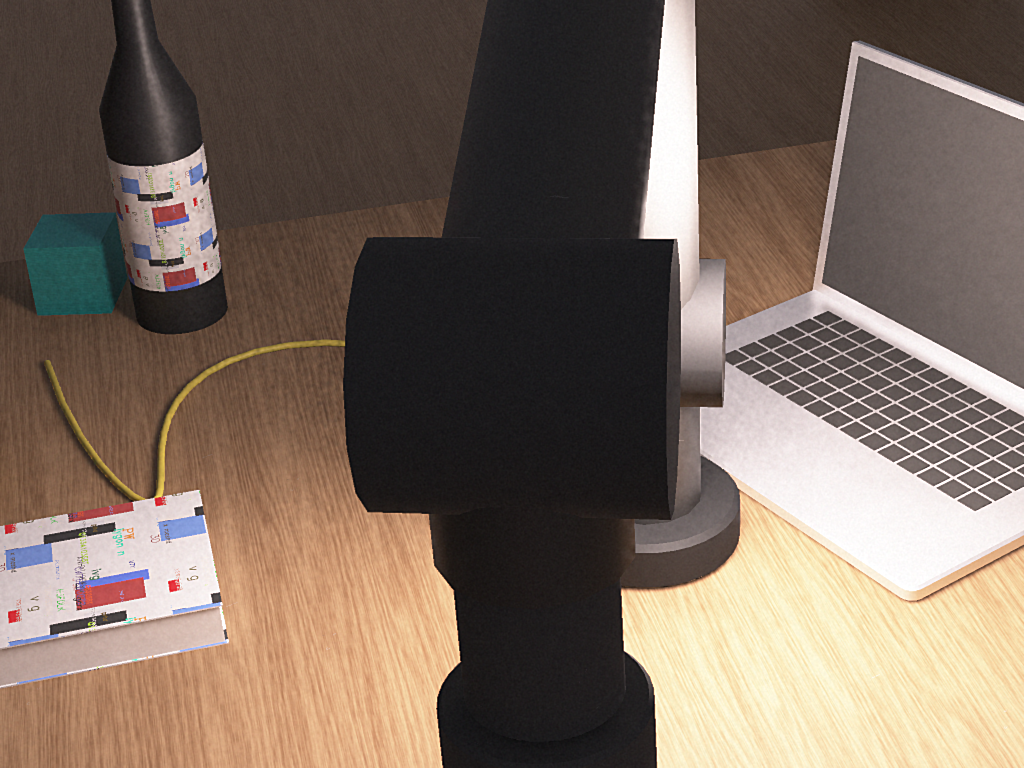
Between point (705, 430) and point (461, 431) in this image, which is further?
point (705, 430)

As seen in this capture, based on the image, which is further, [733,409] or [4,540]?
[733,409]

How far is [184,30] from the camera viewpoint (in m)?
4.24

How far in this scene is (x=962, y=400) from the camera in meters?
1.38

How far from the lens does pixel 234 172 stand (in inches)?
140.53

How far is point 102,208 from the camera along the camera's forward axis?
11.370ft

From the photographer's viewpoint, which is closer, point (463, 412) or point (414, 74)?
point (463, 412)

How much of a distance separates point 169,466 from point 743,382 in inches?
16.82

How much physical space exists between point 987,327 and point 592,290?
0.85 m

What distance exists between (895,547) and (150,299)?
2.125ft

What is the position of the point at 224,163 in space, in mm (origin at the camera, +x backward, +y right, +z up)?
(-3607, -545, 418)

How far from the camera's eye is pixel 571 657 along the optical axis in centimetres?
66.1

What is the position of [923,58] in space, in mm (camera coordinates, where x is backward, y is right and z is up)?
(-3861, 835, 660)

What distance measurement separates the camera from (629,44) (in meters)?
0.72

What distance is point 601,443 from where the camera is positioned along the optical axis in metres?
0.59

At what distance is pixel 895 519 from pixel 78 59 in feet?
10.51

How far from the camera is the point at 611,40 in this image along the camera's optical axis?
709mm
